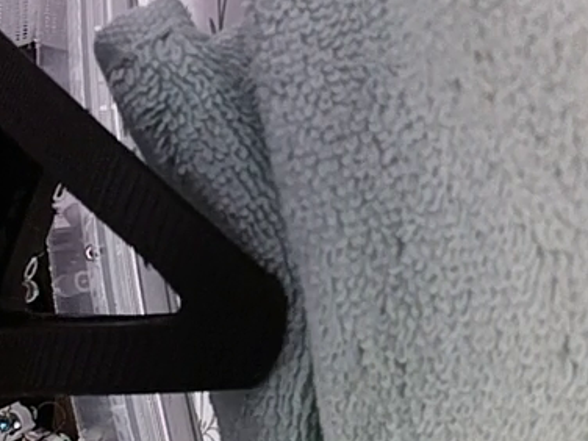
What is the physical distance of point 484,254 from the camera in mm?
47

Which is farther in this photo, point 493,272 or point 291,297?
point 291,297

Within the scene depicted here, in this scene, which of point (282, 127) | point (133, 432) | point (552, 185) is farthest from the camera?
point (133, 432)

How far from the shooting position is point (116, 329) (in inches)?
2.60

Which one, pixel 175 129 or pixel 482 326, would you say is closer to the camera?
pixel 482 326

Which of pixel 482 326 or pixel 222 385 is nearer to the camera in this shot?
pixel 482 326

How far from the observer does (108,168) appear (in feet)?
0.22

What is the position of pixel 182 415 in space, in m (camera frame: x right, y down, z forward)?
(-0.045, 0.078, 0.201)

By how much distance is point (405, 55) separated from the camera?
0.170 ft

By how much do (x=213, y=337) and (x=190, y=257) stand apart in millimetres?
11

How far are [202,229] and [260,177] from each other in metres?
0.01

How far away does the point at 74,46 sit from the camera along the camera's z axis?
32.2cm

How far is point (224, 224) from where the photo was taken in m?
0.07

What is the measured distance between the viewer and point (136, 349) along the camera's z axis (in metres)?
0.07

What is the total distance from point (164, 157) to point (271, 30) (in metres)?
0.03

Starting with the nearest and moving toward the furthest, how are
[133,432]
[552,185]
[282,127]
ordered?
1. [552,185]
2. [282,127]
3. [133,432]

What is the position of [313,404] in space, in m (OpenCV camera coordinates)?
(0.003, 0.026, 0.072)

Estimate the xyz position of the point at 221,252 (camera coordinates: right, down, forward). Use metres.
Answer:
(-0.010, 0.004, 0.070)

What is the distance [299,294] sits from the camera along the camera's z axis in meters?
0.07

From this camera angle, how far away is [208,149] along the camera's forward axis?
75 mm

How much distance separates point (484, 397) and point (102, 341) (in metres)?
0.05

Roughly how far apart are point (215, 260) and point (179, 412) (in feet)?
0.51

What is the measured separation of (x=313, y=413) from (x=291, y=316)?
14 mm
